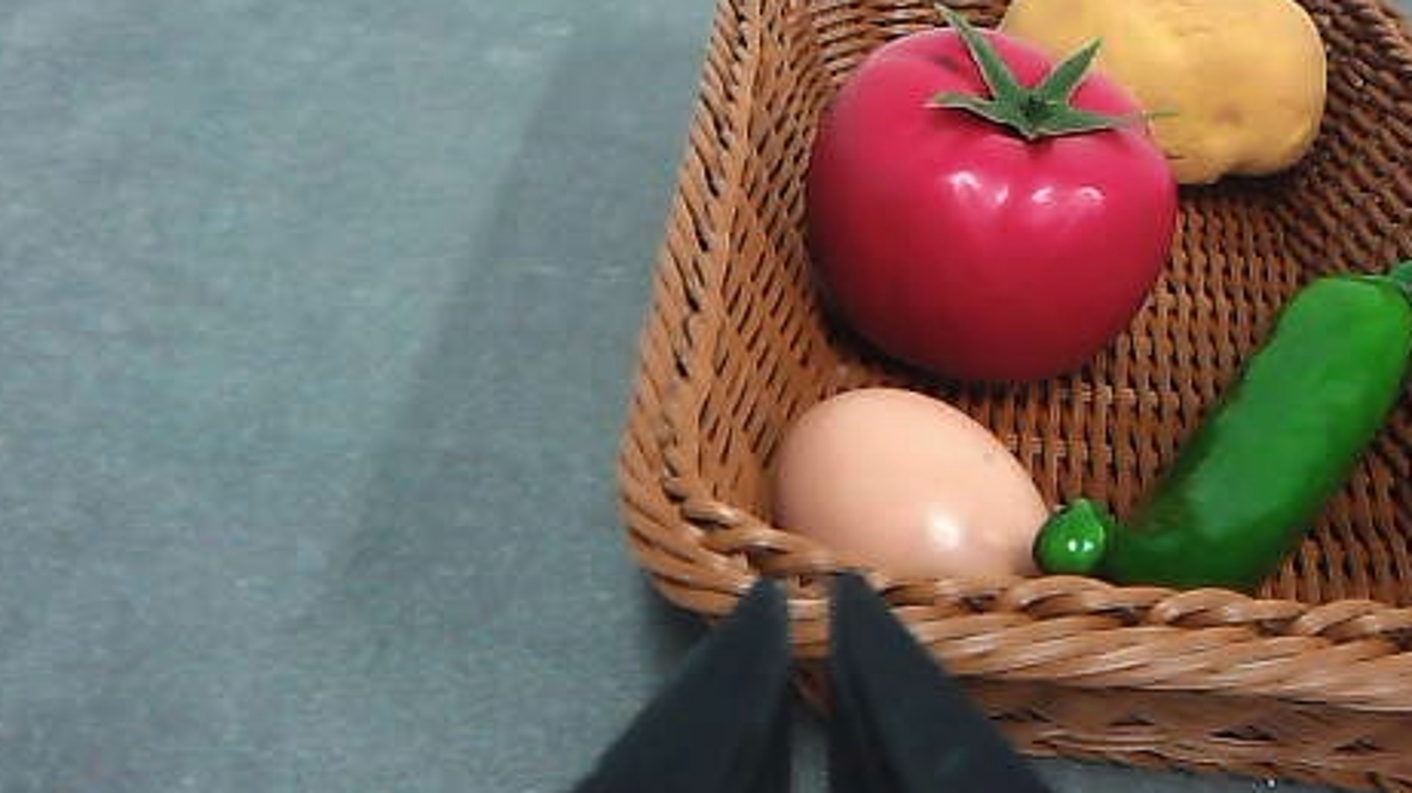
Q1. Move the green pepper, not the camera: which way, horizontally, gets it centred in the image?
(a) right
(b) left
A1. (b)

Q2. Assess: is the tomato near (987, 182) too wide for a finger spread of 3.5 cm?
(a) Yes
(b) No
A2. (a)

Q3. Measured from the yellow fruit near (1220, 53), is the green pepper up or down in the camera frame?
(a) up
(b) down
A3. (b)

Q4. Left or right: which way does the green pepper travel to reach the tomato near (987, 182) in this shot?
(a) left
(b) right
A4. (a)

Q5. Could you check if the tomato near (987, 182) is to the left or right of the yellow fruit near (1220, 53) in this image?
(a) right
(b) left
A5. (b)

